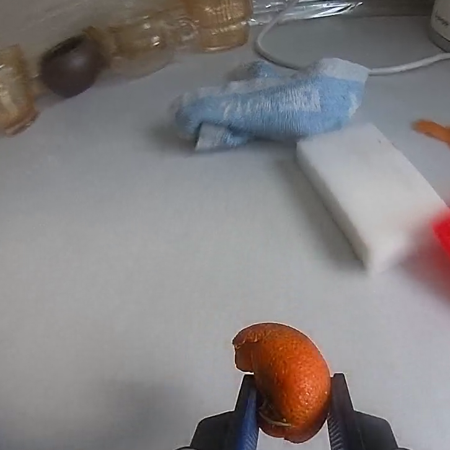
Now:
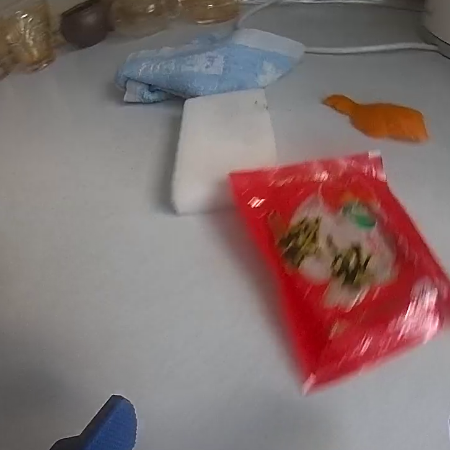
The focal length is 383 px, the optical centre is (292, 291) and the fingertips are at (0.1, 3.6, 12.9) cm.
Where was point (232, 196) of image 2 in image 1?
[427, 245]
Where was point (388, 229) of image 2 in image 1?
out of view
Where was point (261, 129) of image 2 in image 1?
[407, 169]
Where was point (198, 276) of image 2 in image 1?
[439, 336]
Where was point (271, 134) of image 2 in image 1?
[419, 174]
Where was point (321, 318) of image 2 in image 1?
out of view
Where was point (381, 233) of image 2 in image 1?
out of view
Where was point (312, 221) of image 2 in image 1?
out of view
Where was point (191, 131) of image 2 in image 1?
[337, 180]
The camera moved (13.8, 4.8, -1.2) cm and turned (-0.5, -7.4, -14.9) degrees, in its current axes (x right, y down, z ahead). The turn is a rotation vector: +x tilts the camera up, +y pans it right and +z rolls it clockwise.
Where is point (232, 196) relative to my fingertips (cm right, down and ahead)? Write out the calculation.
In image 1: (427, 245)
Lens distortion: small
With the camera's turn undone = (427, 245) rotated by (0.5, 7.4, 14.9) degrees = (494, 284)
Parallax in x = 494 - 232 = 262 px
Pixels from centre = 494 - 292 = 202 px
Depth = (focal length * move right - pixels from centre * move ahead) / parallax = (383 * 13.8 - 202 * (-1.2)) / 262 = (5285.4 - (-242.4)) / 262 = 5527.8 / 262 = 21.1 cm
Right of the camera: about -3.4 cm
Down from the camera: about -5.4 cm
Offset = (right, down, depth) - fingertips = (-3.4, -5.4, 21.1) - (0.1, 3.6, 12.9) = (-3.5, -9.0, 8.2) cm
Between the fingers? no
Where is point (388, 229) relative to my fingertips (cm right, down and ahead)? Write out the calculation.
In image 1: out of view, so can't triangulate
Depth by eye: about 19.4 cm
Right of the camera: about 5.1 cm
Down from the camera: about -3.3 cm
Offset = (right, down, depth) - fingertips = (5.1, -3.3, 19.4) - (0.1, 3.6, 12.9) = (5.0, -6.9, 6.5) cm
Between the fingers? no
